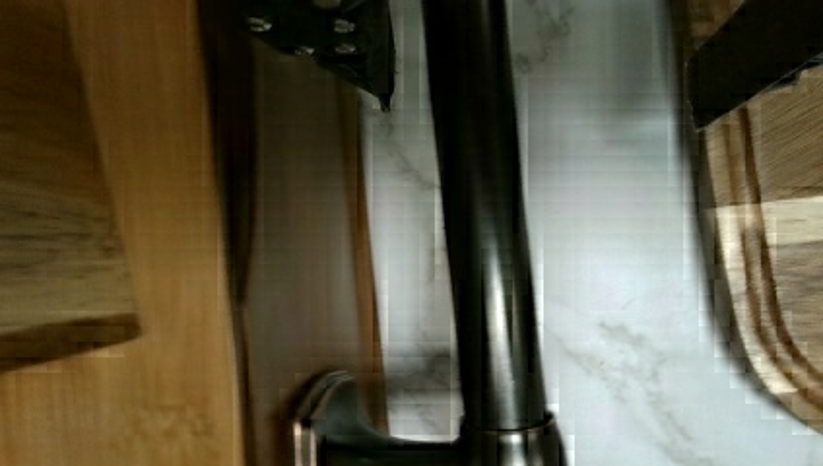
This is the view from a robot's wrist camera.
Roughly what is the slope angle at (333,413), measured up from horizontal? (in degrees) 89
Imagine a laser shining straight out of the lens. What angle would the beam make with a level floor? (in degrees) 81
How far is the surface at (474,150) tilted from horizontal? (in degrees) 1
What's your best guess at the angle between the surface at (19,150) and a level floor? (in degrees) 87
